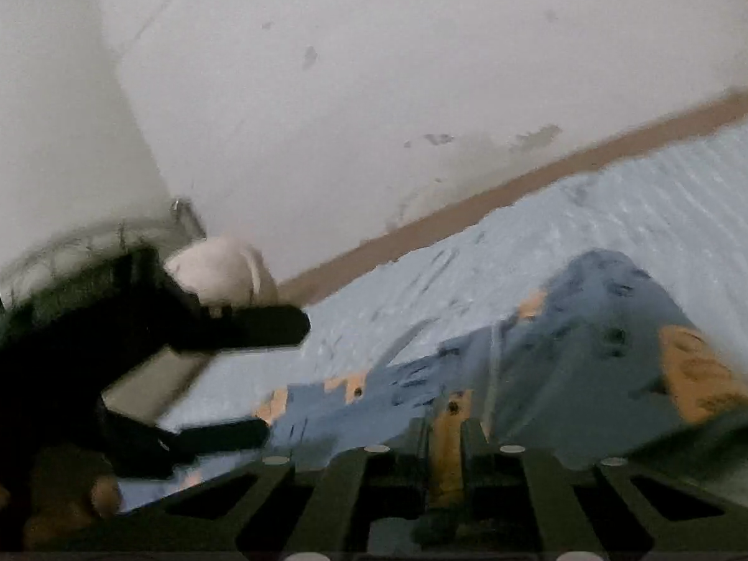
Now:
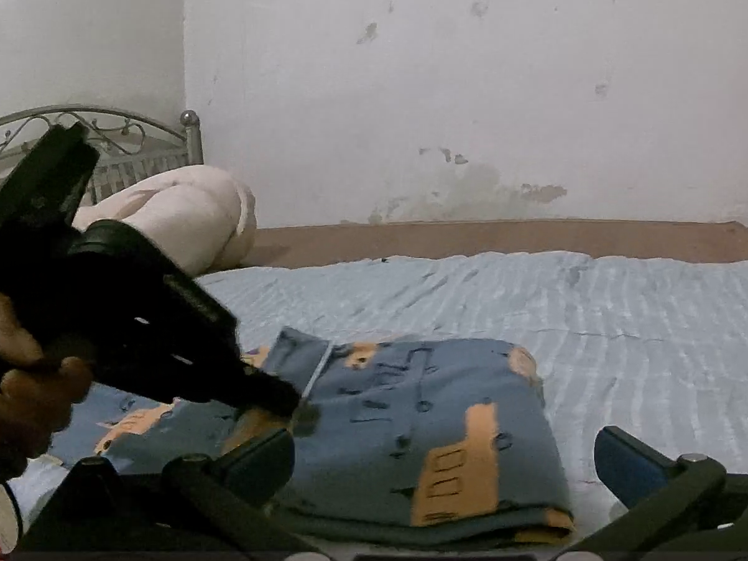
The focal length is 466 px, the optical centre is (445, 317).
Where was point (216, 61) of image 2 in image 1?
[182, 144]
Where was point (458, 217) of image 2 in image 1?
[468, 194]
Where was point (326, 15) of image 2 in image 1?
[264, 58]
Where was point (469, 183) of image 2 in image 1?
[465, 157]
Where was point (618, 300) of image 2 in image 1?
[634, 199]
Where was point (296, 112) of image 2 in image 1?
[276, 159]
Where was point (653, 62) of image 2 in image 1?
out of view
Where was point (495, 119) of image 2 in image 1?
[462, 86]
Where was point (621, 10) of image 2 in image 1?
out of view
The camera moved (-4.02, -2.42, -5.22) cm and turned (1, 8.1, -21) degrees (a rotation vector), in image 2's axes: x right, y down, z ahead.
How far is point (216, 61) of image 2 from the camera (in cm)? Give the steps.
Same point in image 1: (182, 144)
Lens distortion: too large to triangulate
Estimated depth ≈ 163.2 cm
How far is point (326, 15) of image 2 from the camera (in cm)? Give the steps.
Same point in image 1: (264, 58)
Lens distortion: too large to triangulate
Estimated depth ≈ 142.5 cm
